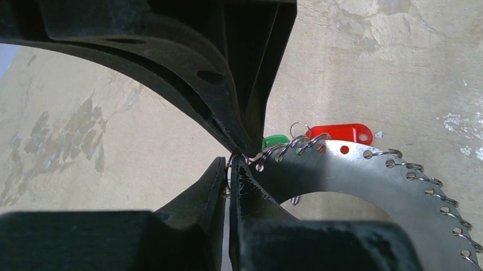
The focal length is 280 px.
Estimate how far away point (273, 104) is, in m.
0.248
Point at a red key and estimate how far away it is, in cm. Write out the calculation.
Location: (354, 132)
Edge pixels: (311, 127), (372, 135)
Apparent span = sqrt((372 - 311)**2 + (135 - 127)**2) = 62 px
Physical span ~ 4.4 cm
Distance from the camera = focal length * physical span / apparent span = 280 * 4.4 / 62 = 19.9 cm
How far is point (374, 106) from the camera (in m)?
0.212
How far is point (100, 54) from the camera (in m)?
0.073
